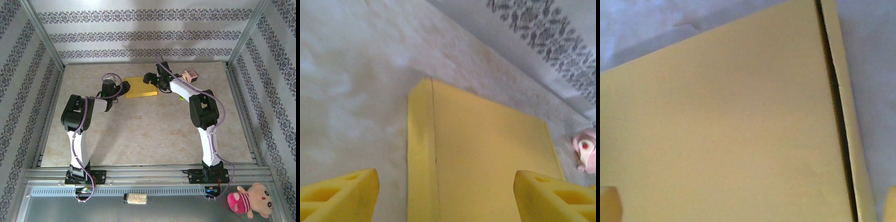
Question: What distance is the paper box at pixel (710, 150) from the robot's fingertips (cm)? Reply in plain English.
Answer: Distance from the fingertips to the paper box at pixel (710, 150): 6.2 centimeters.

